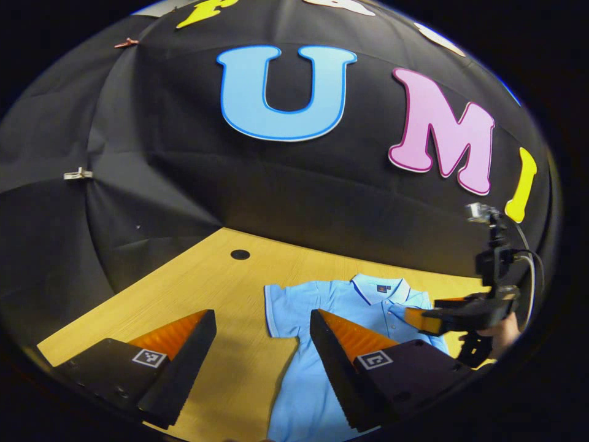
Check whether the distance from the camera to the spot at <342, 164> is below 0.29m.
No.
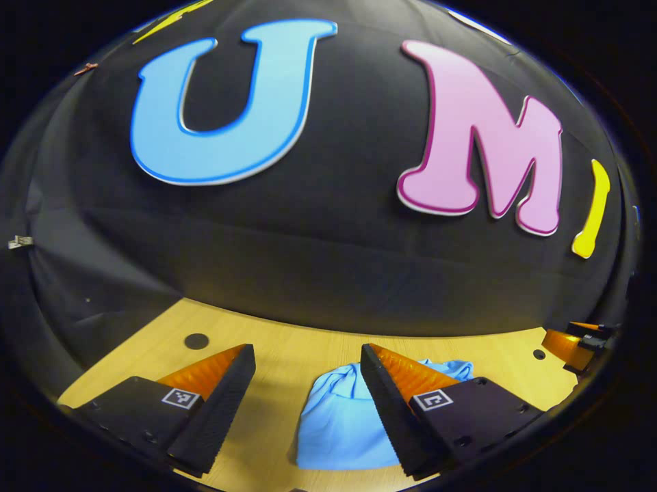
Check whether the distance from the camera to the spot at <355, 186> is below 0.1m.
No.
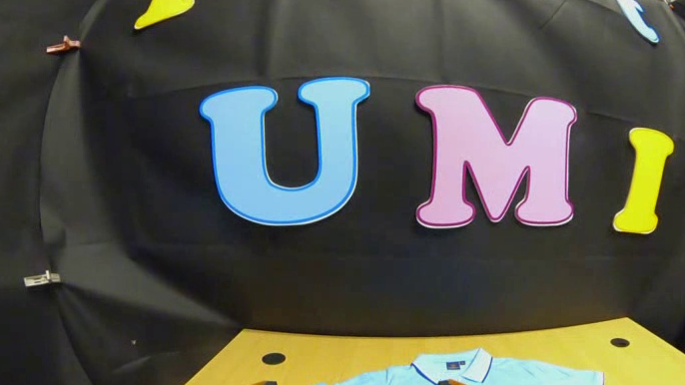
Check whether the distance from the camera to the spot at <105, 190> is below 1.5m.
Yes.
